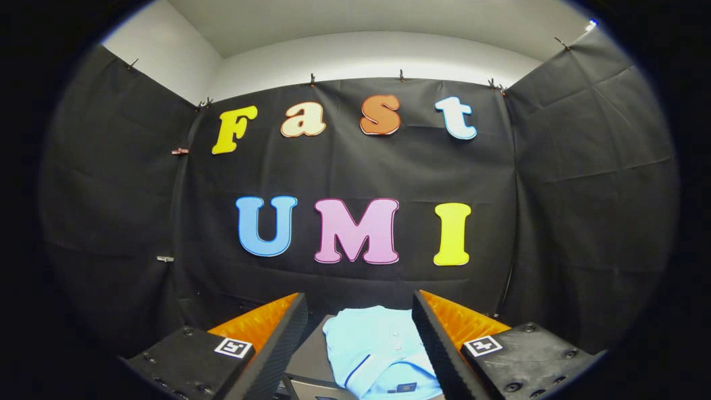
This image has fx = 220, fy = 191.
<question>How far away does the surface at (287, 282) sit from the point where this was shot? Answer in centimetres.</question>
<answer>88.2 cm.</answer>
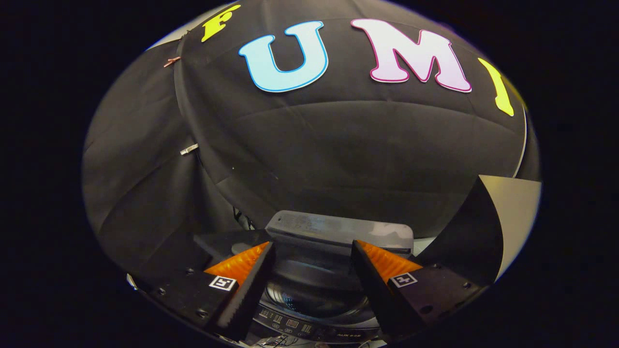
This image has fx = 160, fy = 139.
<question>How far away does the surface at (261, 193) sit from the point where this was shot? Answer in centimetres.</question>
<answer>83.7 cm.</answer>
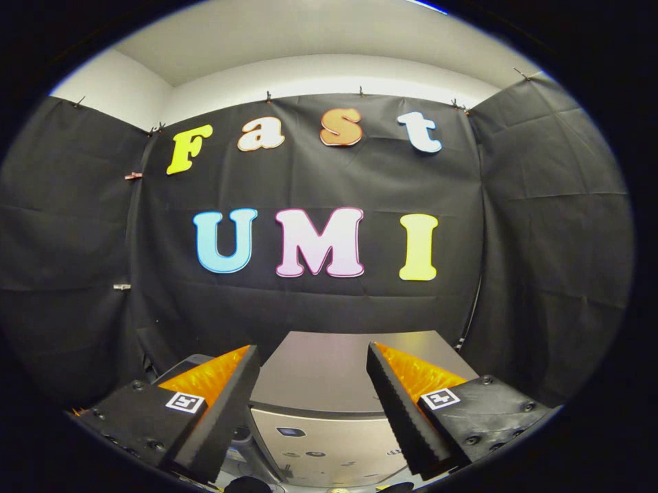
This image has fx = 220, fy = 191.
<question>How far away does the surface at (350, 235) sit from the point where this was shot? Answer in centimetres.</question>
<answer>88.2 cm.</answer>
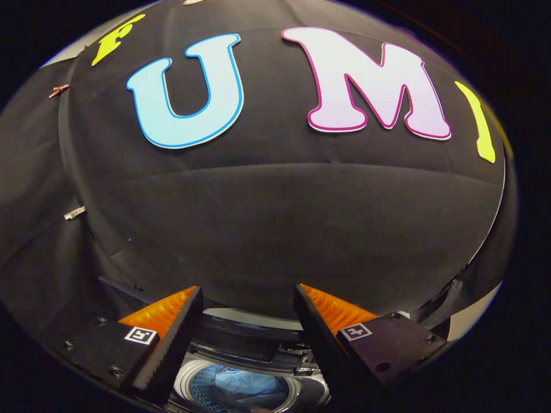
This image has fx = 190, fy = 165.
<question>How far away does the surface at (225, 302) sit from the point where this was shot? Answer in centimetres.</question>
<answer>67.6 cm.</answer>
